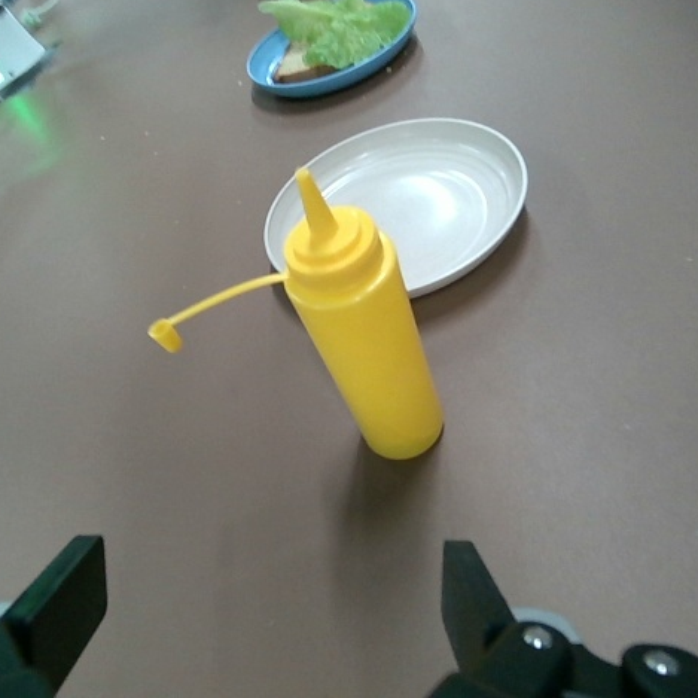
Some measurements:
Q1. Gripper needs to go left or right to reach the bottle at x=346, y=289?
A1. Right.

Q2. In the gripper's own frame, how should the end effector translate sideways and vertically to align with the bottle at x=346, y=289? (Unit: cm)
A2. 2.2cm to the right, 7.3cm up.

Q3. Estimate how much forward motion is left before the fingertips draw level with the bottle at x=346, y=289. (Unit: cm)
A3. 6.9cm.

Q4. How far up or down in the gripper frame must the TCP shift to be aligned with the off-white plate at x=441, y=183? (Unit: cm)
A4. 15.0cm up.

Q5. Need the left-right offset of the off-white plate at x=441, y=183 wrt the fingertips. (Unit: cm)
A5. 11.0cm to the right.

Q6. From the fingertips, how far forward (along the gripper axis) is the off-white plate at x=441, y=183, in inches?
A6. 12.0in.

